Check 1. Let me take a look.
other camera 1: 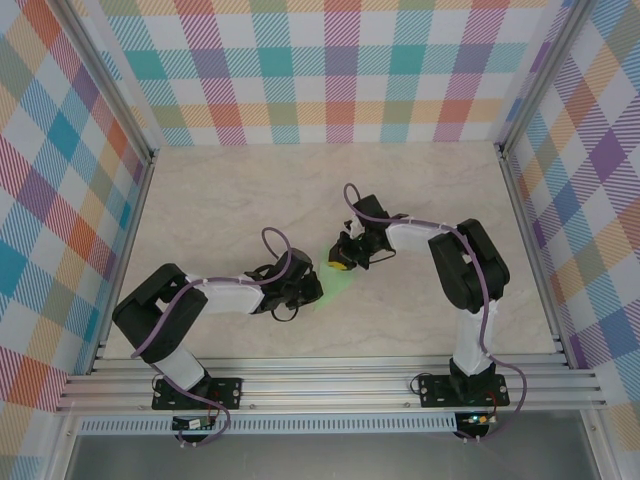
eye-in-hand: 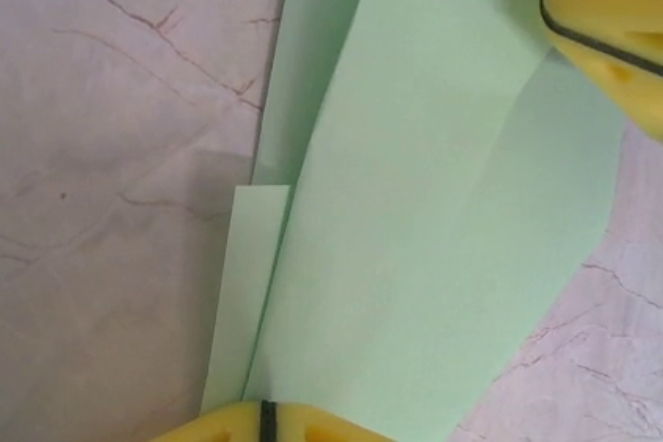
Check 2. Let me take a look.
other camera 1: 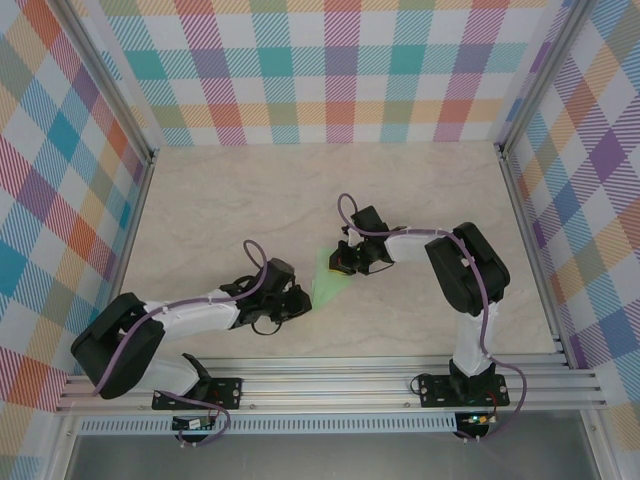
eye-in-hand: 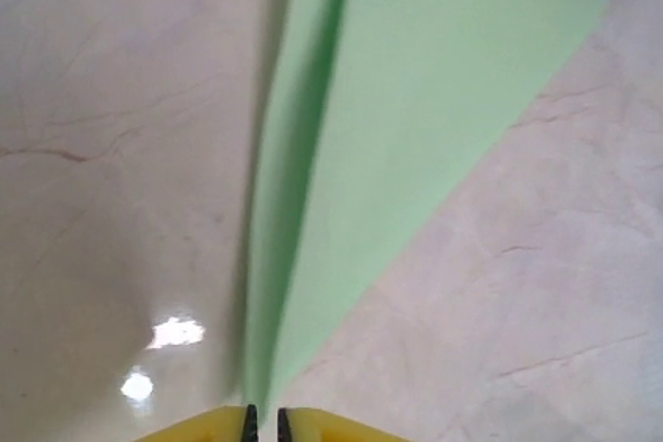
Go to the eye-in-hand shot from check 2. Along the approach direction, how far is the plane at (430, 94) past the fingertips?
5.9 cm ahead.

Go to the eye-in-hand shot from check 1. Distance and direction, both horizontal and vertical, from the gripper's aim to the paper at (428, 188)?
About 2.8 cm right and 2.8 cm up.

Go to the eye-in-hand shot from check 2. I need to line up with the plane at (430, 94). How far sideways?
Roughly 3.5 cm right.

